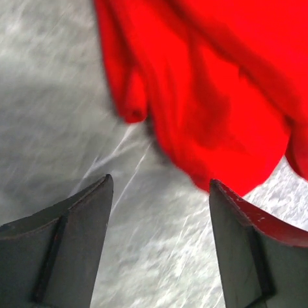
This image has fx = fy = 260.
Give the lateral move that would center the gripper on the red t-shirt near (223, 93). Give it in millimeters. right 32
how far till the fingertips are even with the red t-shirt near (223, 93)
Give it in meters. 0.024
